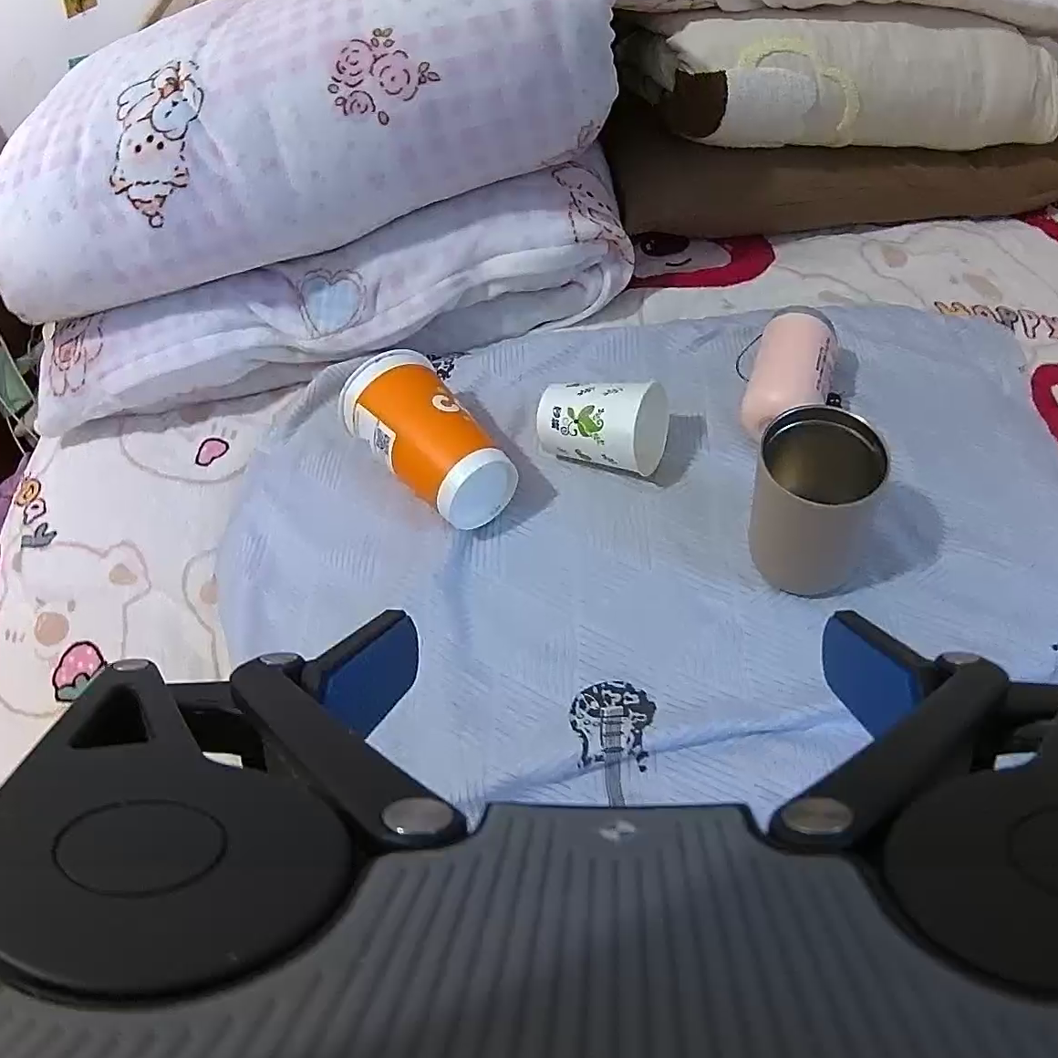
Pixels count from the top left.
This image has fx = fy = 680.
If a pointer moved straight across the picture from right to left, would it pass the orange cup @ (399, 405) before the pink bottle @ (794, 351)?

no

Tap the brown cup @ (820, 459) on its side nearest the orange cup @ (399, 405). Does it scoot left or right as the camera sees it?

right

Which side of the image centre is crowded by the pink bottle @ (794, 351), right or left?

right

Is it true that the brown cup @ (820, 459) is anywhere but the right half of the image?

no

